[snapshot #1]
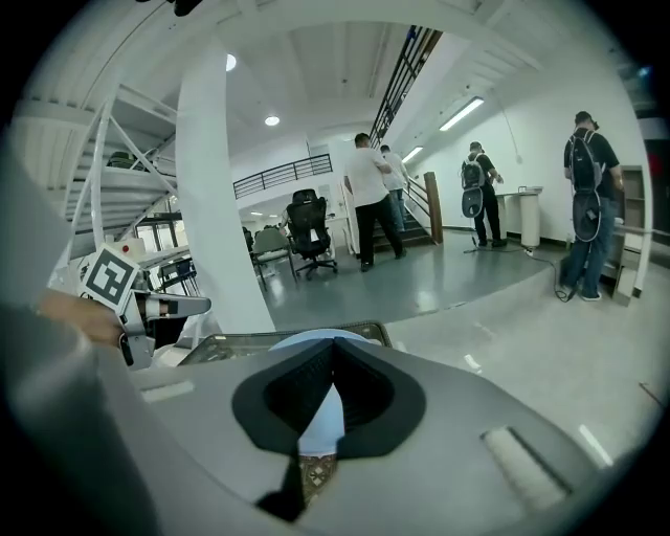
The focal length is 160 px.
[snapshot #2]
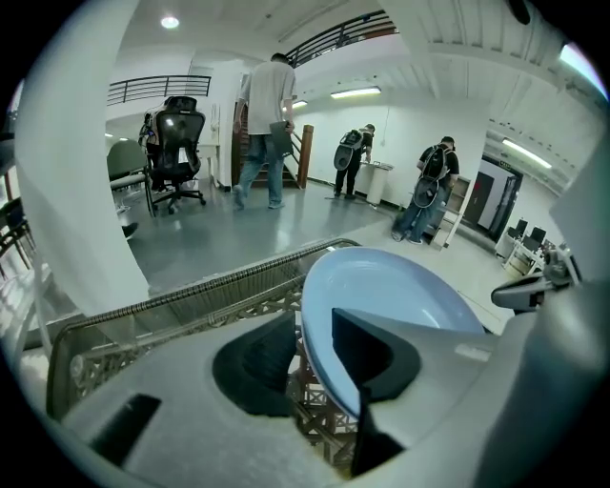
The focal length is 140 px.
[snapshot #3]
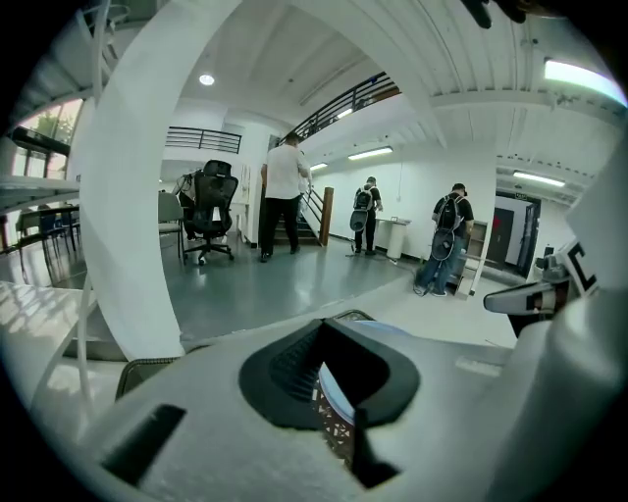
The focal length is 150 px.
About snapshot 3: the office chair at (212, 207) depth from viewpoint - 140 centimeters
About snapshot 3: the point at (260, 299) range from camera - 106 centimeters
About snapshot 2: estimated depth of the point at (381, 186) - 245 centimeters
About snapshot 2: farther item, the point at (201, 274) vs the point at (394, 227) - The point at (394, 227)
